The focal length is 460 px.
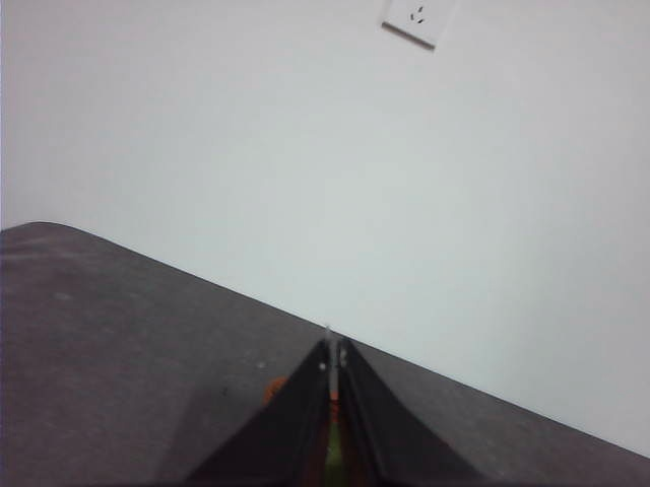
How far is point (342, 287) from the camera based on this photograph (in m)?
0.766

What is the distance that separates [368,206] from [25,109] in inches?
20.84

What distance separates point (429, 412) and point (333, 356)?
59.3cm

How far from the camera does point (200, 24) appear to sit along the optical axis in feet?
2.179

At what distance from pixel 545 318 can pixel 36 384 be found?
2.395ft

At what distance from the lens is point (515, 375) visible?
81.5 centimetres

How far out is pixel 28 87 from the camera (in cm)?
67.5

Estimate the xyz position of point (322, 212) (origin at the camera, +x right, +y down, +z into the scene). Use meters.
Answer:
(-0.025, -0.048, 0.734)

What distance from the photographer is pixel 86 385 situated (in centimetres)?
40.8

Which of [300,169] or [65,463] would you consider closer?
[65,463]

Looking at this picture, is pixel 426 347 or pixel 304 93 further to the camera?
pixel 426 347

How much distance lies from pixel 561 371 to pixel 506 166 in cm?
38.0

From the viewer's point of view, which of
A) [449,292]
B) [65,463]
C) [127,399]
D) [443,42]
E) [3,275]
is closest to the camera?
[65,463]

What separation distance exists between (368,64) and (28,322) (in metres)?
0.540

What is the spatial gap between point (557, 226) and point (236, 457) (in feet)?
2.553

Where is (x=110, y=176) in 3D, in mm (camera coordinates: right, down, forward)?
(-349, -102, 710)

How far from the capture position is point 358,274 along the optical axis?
761 mm

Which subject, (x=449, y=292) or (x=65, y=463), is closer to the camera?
(x=65, y=463)

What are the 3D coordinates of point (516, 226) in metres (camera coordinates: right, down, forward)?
(0.290, -0.026, 0.752)

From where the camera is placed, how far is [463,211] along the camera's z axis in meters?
0.743

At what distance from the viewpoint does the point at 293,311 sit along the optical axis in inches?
30.38

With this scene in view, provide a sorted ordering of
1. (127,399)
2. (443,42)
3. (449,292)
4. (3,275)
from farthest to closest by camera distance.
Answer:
1. (449,292)
2. (443,42)
3. (3,275)
4. (127,399)

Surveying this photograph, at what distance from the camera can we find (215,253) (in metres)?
0.744
